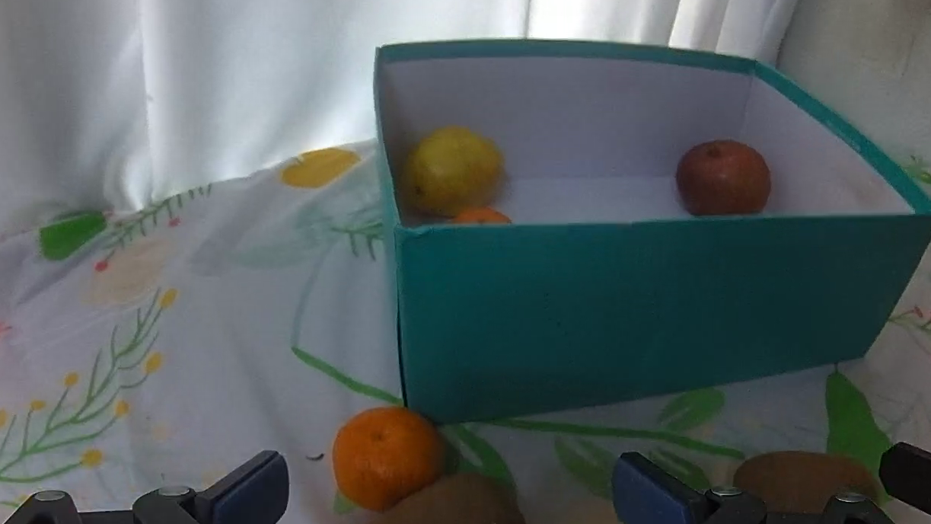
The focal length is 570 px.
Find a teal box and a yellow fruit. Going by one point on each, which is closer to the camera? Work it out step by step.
Teal box: pixel (608, 295), depth ~ 20.6 cm
Yellow fruit: pixel (452, 170), depth ~ 33.2 cm
Comparison: 20.6 < 33.2
Answer: teal box
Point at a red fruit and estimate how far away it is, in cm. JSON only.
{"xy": [722, 177], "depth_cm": 33.6}
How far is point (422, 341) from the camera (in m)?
0.212
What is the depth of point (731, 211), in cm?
34.2
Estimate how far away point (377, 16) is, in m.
0.380
